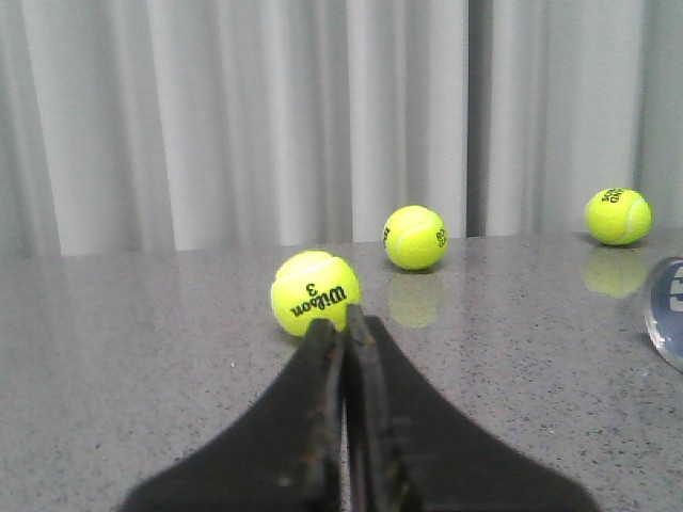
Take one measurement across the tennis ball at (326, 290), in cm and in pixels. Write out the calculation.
True size ~ 6.8 cm
Edge pixels: (270, 299), (359, 285)
Apparent size = sqrt((359 - 270)**2 + (299 - 285)**2) = 90 px
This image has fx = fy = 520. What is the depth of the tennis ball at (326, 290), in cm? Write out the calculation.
Depth = focal length * true size / apparent size = 520 * 6.8 / 90 = 39.3 cm
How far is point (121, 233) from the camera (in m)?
0.69
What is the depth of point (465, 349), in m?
0.38
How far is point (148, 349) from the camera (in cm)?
40.2
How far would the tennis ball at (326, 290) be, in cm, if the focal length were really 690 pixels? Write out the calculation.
Depth = focal length * true size / apparent size = 690 * 6.8 / 90 = 52.1 cm
